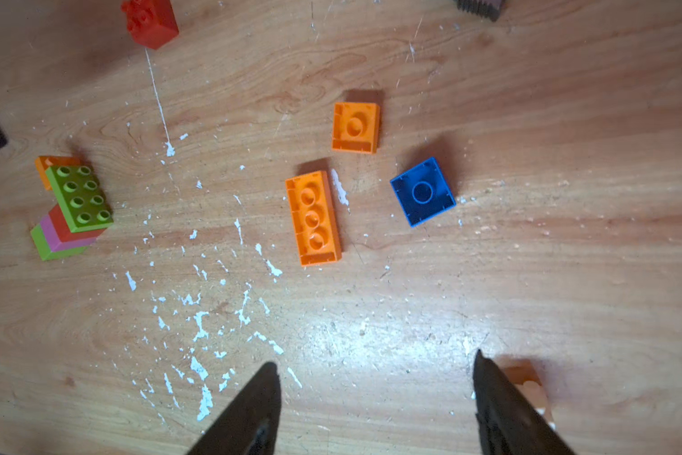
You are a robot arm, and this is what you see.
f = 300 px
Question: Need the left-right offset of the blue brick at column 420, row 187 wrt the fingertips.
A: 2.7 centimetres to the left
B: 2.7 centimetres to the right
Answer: B

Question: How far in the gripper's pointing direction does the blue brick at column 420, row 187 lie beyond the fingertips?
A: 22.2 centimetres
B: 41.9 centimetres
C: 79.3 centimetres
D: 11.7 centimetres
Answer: D

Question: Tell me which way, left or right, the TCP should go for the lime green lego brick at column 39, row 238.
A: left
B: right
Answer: A

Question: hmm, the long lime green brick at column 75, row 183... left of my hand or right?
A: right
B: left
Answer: B

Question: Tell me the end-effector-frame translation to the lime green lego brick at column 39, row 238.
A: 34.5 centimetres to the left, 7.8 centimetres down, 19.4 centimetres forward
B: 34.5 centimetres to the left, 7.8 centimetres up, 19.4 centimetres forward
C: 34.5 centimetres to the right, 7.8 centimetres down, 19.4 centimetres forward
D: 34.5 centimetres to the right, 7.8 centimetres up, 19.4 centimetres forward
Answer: A

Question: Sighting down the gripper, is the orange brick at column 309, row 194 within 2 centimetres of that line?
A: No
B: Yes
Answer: A

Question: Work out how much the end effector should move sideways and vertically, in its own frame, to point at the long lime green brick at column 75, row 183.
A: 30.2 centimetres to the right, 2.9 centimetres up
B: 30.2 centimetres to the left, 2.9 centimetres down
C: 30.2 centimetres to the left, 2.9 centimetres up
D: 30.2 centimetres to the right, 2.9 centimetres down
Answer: B

